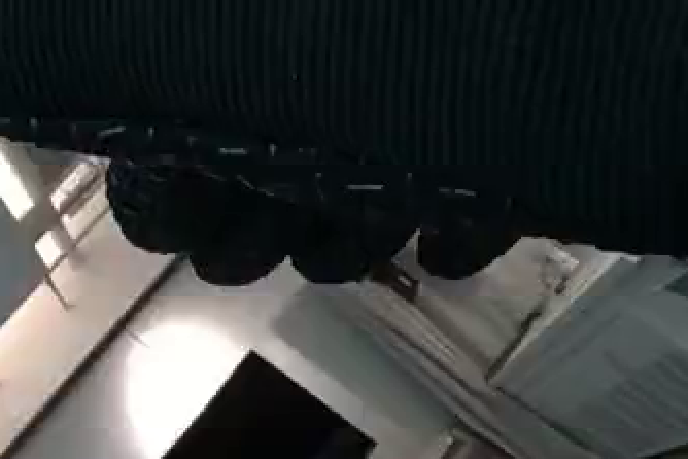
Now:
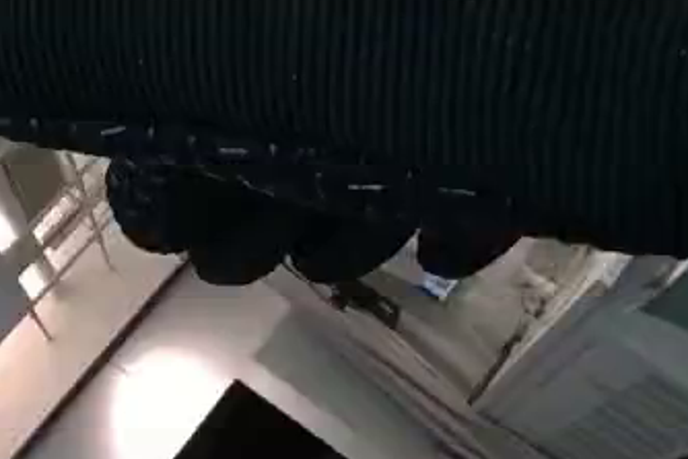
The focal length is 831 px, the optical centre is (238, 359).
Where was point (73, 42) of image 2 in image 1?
on the gripper
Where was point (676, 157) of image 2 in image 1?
on the gripper
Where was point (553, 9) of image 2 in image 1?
on the gripper
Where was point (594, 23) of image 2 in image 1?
on the gripper
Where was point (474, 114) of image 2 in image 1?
on the gripper
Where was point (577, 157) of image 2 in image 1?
on the gripper
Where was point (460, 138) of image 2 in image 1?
on the gripper
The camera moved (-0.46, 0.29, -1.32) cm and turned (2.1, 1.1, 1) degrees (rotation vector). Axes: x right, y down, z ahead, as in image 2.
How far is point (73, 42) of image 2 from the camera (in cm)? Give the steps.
In image 1: it moves with the camera, so can't triangulate
Depth by eye ≈ 7.4 cm
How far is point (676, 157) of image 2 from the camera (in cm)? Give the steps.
In image 1: it moves with the camera, so can't triangulate
Depth by eye ≈ 6.0 cm
